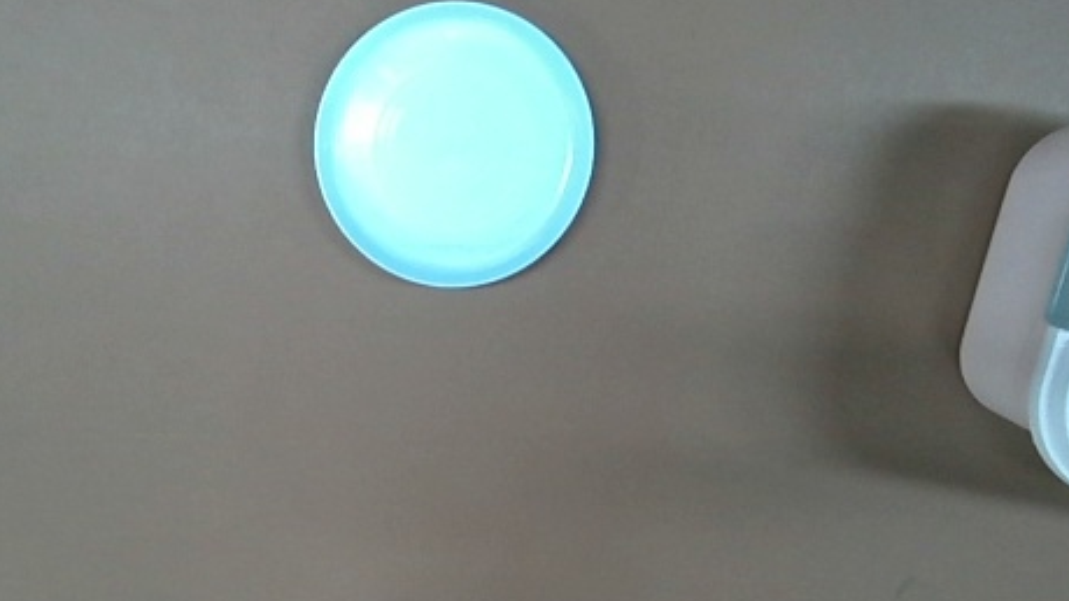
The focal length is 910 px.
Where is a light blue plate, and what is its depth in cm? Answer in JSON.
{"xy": [457, 117], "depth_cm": 60.3}
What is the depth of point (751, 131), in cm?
60.3
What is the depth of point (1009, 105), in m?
0.591
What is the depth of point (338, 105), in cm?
59.8
